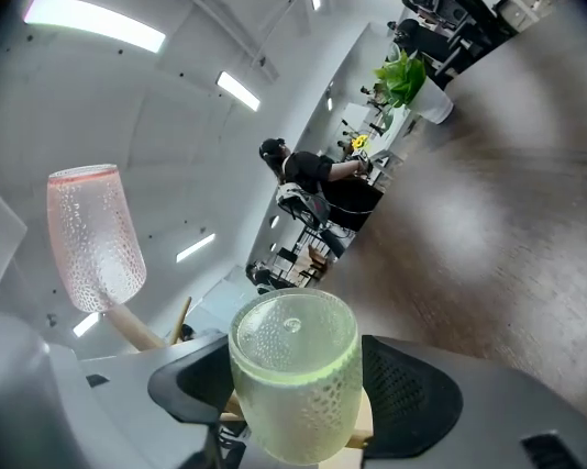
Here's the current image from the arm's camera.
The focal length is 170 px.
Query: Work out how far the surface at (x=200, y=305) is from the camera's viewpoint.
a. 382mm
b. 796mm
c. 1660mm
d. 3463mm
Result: d
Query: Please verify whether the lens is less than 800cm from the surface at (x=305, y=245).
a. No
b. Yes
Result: b
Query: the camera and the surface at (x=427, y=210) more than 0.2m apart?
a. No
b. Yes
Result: b
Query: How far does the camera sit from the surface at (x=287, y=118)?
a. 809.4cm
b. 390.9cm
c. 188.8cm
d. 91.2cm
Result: b
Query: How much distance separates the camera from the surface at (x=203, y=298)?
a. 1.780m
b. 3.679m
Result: b
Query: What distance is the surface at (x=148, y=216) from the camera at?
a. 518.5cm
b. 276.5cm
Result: b
